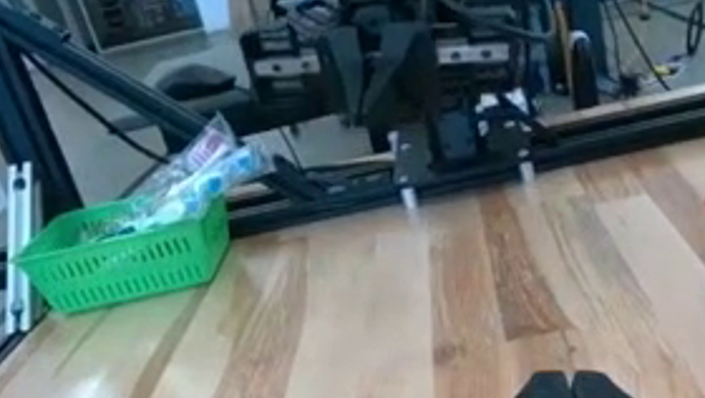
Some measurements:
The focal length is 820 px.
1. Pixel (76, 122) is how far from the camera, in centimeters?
About 82.9 cm from the camera.
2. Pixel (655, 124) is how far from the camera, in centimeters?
About 71.0 cm from the camera.
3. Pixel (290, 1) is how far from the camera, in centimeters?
About 57.8 cm from the camera.
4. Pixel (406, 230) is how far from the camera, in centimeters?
About 67.6 cm from the camera.
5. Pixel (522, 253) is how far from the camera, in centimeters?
About 57.2 cm from the camera.
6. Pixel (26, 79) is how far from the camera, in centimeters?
About 75.1 cm from the camera.
